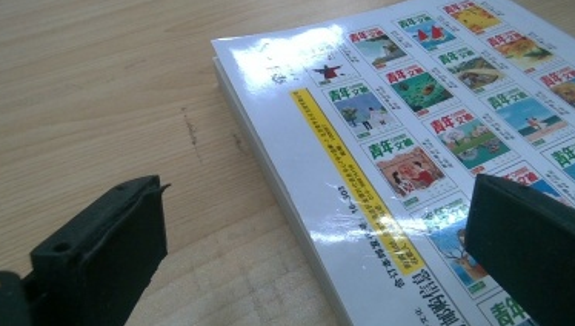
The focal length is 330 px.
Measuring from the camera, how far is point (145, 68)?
0.687 ft

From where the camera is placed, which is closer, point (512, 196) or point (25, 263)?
point (512, 196)

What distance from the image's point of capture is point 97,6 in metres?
0.255

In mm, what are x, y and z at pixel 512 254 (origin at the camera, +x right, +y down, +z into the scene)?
(54, 22, 80)

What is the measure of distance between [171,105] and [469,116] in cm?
15.4

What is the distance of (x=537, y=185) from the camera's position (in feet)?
0.439

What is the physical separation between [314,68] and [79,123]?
0.134 meters

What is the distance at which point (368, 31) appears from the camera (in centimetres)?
19.2

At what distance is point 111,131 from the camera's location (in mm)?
180

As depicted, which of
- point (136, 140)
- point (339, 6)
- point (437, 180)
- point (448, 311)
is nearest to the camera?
point (448, 311)

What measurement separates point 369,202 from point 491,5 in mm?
162

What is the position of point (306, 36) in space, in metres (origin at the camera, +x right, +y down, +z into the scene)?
(0.011, -0.071, 0.188)

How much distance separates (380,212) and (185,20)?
0.647 ft

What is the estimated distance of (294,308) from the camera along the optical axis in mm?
126

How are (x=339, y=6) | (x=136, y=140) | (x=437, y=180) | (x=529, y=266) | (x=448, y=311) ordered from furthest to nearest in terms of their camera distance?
(x=339, y=6), (x=136, y=140), (x=437, y=180), (x=448, y=311), (x=529, y=266)

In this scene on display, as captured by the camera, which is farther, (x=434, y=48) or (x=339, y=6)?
(x=339, y=6)

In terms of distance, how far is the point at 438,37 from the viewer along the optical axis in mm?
189

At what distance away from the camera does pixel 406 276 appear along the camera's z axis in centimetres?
11.4

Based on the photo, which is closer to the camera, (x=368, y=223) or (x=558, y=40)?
(x=368, y=223)

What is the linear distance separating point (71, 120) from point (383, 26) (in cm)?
18.6

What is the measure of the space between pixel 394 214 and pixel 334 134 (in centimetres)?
4.3

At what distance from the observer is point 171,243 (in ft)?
0.465

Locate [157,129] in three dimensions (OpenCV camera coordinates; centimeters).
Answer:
(-7.1, -1.8, 17.9)
